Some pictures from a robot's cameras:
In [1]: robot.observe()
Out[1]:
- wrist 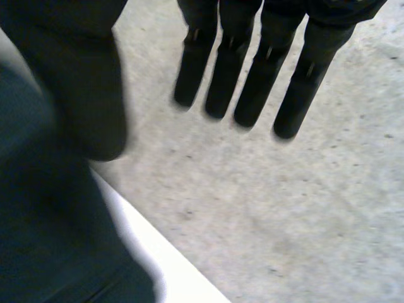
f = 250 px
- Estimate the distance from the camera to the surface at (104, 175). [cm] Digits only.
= 57.7
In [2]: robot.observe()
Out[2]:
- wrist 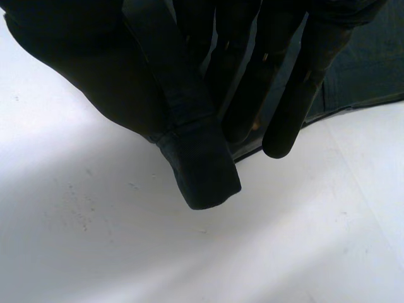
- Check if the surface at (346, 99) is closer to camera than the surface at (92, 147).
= no
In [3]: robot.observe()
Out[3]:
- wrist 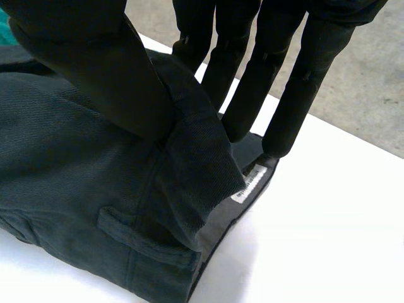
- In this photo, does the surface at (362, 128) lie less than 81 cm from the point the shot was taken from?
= yes
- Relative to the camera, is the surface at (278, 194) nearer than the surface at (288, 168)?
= yes
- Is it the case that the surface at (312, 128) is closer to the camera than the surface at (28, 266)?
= no
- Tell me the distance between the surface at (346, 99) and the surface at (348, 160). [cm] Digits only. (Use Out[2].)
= 6.5
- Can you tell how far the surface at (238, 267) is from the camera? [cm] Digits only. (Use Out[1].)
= 50.5
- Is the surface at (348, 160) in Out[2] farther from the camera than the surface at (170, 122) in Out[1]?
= no
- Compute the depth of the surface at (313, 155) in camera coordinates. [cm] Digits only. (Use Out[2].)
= 24.0
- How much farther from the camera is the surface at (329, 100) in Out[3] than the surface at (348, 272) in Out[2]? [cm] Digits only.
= 41.9
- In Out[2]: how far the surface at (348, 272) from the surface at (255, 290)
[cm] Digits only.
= 9.5
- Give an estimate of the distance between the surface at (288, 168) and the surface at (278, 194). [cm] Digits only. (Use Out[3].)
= 7.6
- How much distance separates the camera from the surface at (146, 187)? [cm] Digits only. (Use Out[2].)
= 18.0
